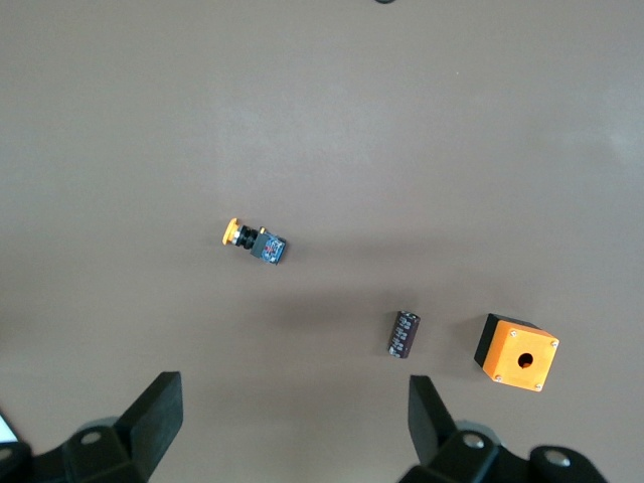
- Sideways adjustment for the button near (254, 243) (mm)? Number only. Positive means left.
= +79
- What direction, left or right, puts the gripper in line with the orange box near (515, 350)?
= right
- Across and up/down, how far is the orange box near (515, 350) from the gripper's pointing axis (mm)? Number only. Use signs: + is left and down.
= (-267, +122)
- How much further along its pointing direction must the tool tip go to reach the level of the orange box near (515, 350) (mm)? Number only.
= 333
